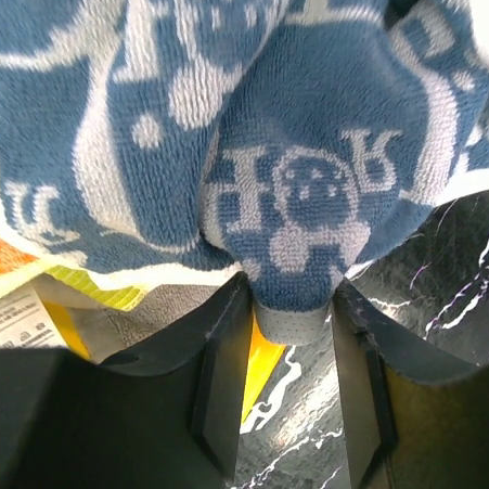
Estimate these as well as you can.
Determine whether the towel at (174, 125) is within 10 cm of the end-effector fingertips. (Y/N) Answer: Y.
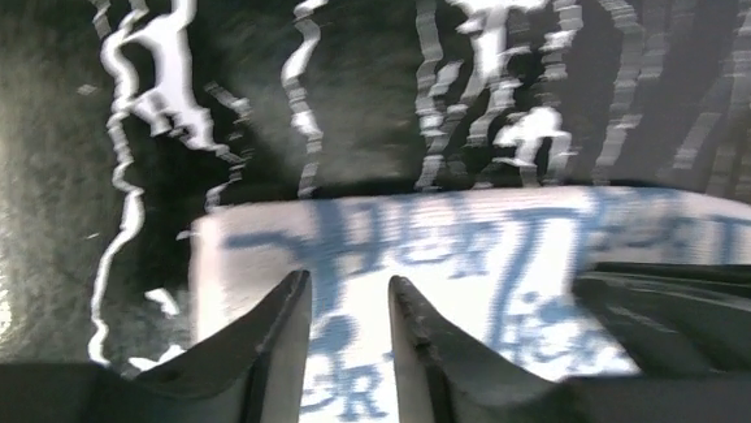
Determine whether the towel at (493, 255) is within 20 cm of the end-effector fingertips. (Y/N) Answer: Y.
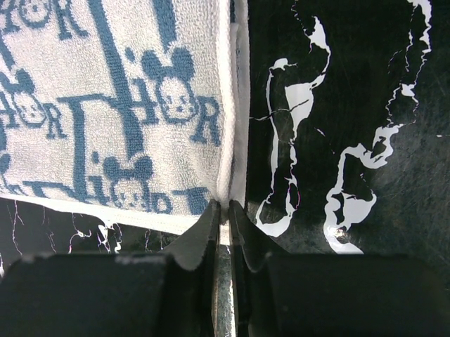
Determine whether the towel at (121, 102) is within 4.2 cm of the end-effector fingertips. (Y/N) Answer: N.
